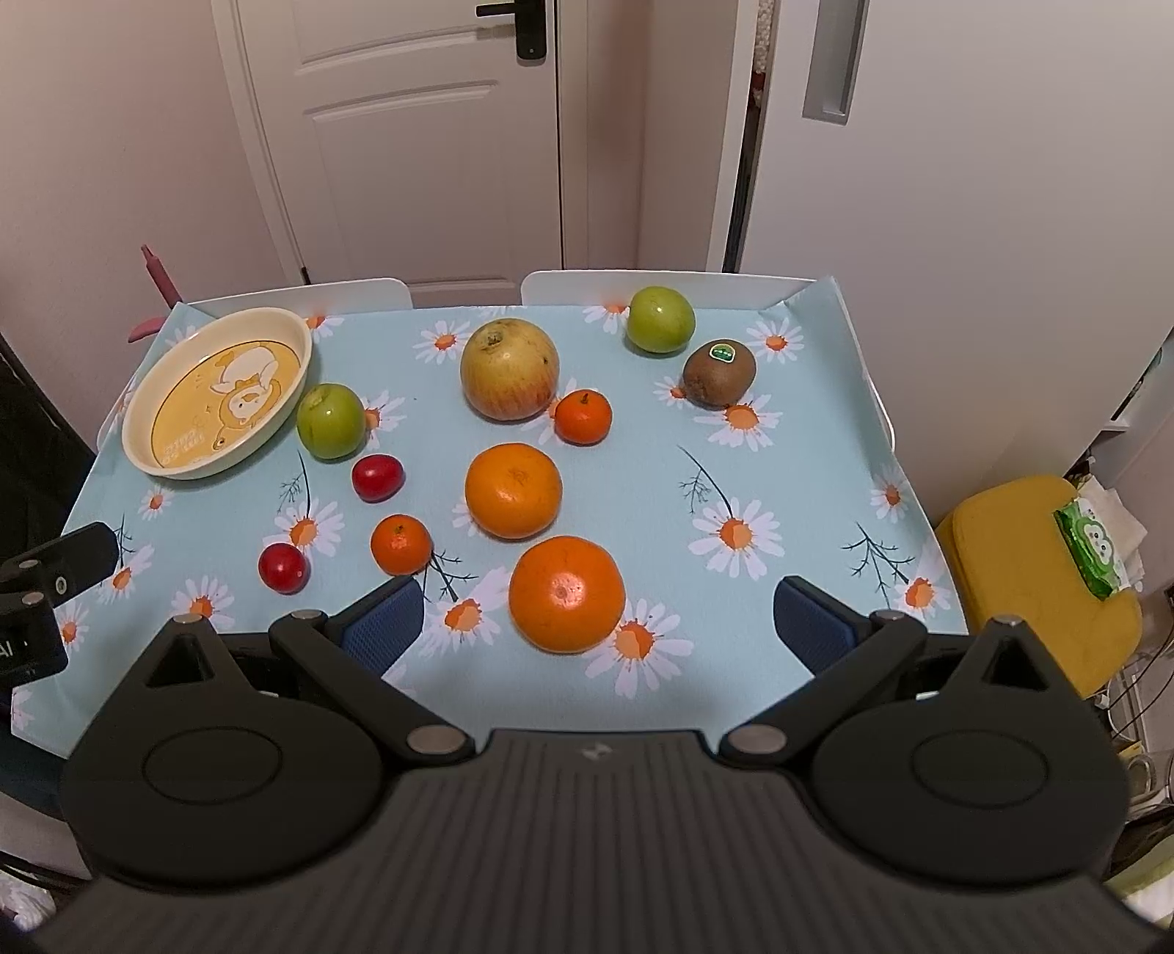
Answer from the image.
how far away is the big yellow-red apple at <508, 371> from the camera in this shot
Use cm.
36.3
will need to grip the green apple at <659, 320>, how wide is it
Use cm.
5.5
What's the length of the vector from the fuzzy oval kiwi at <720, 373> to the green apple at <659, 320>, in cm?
6.8
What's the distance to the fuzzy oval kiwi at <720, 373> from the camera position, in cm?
38.7
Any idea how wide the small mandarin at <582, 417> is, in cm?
4.3
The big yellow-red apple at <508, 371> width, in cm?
7.1
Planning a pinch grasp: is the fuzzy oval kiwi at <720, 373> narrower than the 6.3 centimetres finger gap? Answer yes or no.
Yes.
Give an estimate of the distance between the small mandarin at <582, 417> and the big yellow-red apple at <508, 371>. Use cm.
5.8
